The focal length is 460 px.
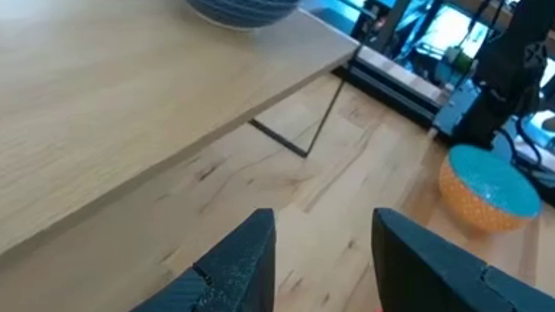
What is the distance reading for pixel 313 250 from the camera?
1.441 feet

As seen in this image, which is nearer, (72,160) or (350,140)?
(72,160)

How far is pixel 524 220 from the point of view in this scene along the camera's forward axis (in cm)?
51.3

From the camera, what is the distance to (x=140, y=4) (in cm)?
35.6

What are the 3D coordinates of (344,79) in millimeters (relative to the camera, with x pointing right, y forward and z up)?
(105, 722, 121)

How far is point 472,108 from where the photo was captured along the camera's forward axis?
688 mm

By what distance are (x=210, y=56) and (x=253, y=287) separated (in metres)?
0.286

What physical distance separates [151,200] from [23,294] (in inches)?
5.15

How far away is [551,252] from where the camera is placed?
1.902ft

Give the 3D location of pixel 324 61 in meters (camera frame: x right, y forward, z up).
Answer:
(0.041, 0.405, 0.083)

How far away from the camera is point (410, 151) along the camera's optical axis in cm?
65.2

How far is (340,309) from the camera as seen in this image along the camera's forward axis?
397mm

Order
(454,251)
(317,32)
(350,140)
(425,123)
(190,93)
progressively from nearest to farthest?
(454,251) < (190,93) < (317,32) < (350,140) < (425,123)

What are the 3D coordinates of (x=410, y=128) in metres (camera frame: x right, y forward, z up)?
(0.204, 0.708, 0.042)

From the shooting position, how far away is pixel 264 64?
1.177ft

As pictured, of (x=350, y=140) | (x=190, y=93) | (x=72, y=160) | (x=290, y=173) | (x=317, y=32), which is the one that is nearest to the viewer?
(x=72, y=160)

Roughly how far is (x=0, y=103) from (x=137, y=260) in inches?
7.13

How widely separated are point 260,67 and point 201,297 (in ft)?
0.984

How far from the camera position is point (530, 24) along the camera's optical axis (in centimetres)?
57.6

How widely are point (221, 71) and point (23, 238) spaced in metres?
0.186

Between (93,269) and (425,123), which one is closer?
(93,269)

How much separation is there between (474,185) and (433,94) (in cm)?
31.9

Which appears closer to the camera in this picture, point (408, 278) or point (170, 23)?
point (408, 278)
